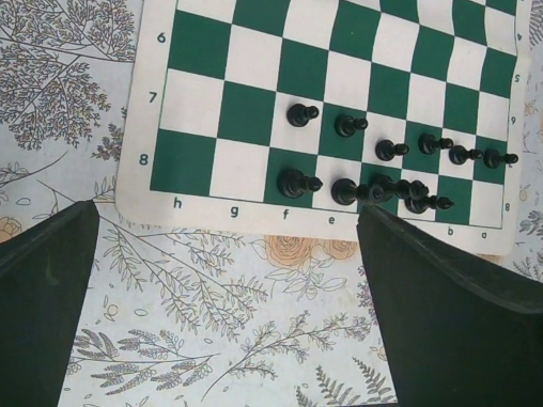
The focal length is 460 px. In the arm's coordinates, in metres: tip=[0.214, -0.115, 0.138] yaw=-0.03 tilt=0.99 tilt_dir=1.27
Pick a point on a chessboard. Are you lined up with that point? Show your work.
Chessboard: pixel (332, 64)
Spot straight below the gripper: (147, 200)
Error right in the image ≈ 0.128 m
Error up in the image ≈ 0.093 m
Image right, in the arm's axes = (cos(yaw), sin(yaw)) = (cos(-0.03), sin(-0.03)) = (1.000, -0.030)
Image up, in the arm's axes = (-sin(yaw), cos(yaw)) = (0.030, 1.000)
Move = error right × image right + error up × image up = 0.128 × (1.000, -0.030) + 0.093 × (0.030, 1.000) = (0.131, 0.089) m
Goal = tip + move = (0.214, -0.115) + (0.131, 0.089) = (0.345, -0.026) m
Distance to move = √(0.131² + 0.089²) = 0.158 m
Lined up (within 0.02 m)? 0.158 ≥ 0.02, so no
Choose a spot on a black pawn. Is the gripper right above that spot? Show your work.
Black pawn: pixel (301, 113)
Spot straight below the gripper: (147, 200)
Error right in the image ≈ 0.098 m
Error up in the image ≈ 0.056 m
Image right, in the arm's axes = (cos(yaw), sin(yaw)) = (cos(-0.03), sin(-0.03)) = (1.000, -0.030)
Image up, in the arm's axes = (-sin(yaw), cos(yaw)) = (0.030, 1.000)
Move = error right × image right + error up × image up = 0.098 × (1.000, -0.030) + 0.056 × (0.030, 1.000) = (0.100, 0.053) m
Goal = tip + move = (0.214, -0.115) + (0.100, 0.053) = (0.314, -0.062) m
Distance to move = √(0.100² + 0.053²) = 0.113 m
Lined up (within 0.02 m)? 0.113 ≥ 0.02, so no
